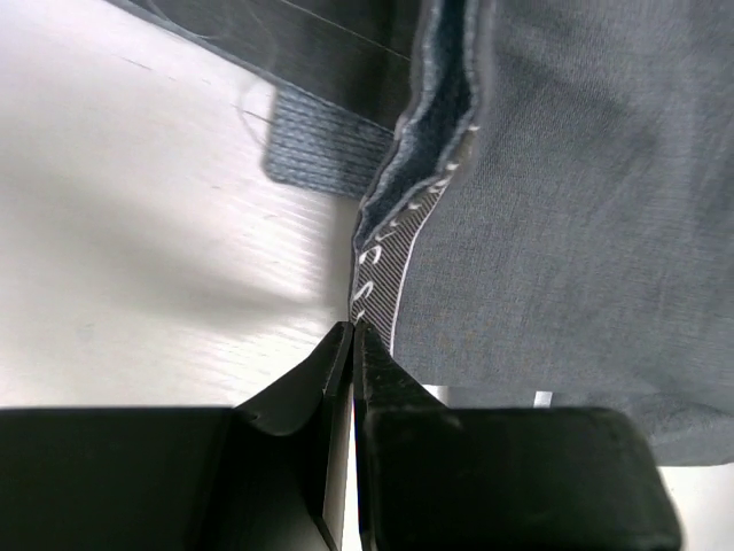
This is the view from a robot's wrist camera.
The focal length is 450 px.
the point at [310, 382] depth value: 9.2 cm
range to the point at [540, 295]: 16.4 cm
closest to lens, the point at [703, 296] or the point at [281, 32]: the point at [281, 32]
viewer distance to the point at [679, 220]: 16.6 cm
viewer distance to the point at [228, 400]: 15.9 cm
